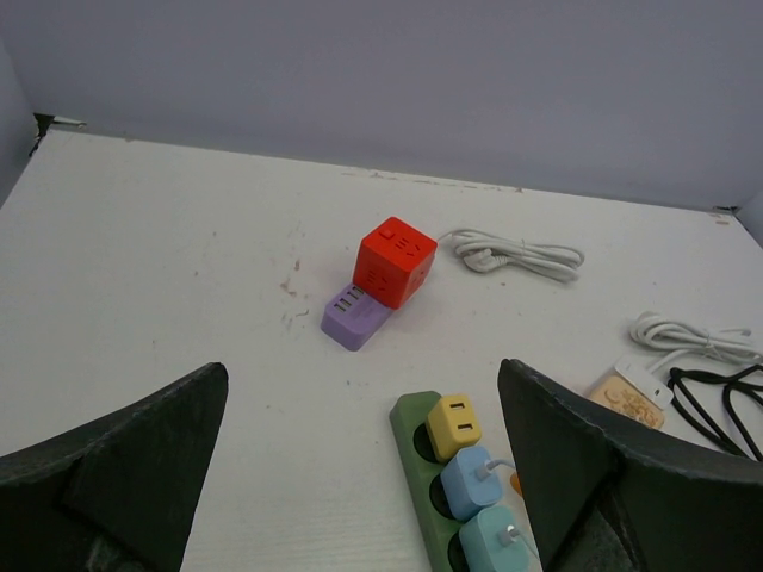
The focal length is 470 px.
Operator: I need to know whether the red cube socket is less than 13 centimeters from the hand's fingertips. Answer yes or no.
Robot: no
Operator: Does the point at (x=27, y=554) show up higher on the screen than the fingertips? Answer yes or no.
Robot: no
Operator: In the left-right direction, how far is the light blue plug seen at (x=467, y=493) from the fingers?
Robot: 6.5 centimeters right
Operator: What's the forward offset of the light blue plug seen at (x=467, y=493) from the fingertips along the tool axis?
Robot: 3.1 centimeters
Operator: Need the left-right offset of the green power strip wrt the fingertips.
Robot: 2.7 centimeters right
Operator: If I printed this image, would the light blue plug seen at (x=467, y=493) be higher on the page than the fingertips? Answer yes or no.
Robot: no
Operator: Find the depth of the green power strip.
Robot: 40.6 centimeters
